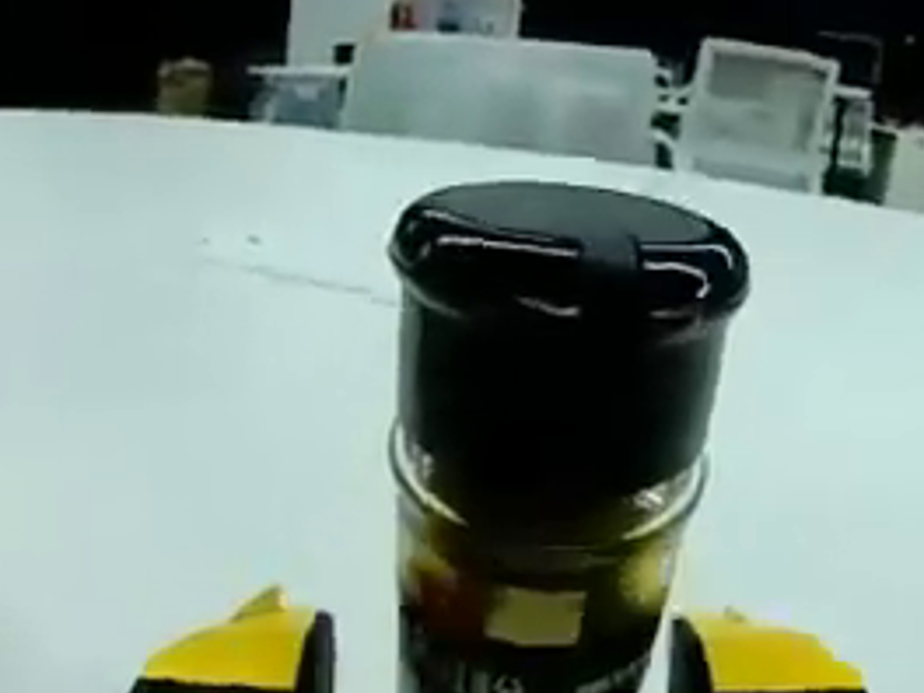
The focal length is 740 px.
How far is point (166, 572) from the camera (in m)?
0.163
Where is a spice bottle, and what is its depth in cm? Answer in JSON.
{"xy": [565, 320], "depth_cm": 7.0}
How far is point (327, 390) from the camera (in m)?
0.271
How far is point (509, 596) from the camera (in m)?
0.078
